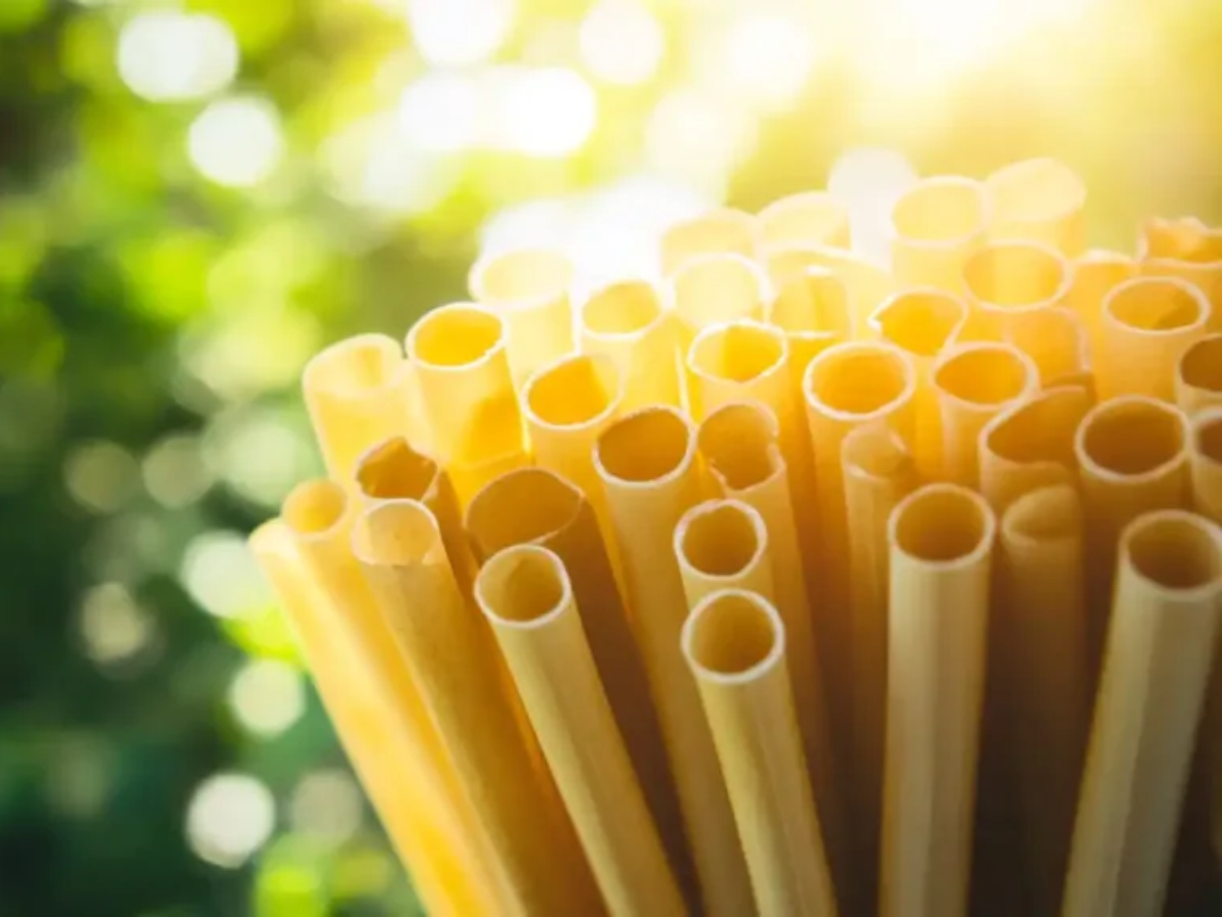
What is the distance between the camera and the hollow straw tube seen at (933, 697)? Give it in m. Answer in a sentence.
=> The hollow straw tube seen at (933, 697) appears at a camera distance of 0.160 meters.
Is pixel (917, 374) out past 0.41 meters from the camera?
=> nope
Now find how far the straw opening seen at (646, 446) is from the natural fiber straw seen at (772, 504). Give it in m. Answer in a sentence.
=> The direct distance between the natural fiber straw seen at (772, 504) and the straw opening seen at (646, 446) works out to 0.012 meters.
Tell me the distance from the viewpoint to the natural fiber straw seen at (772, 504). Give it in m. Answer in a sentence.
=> From the viewpoint of this photo, the natural fiber straw seen at (772, 504) is 0.165 meters away.
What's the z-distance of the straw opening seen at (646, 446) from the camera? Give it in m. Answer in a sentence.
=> From where the picture was taken, the straw opening seen at (646, 446) is about 0.172 meters away.
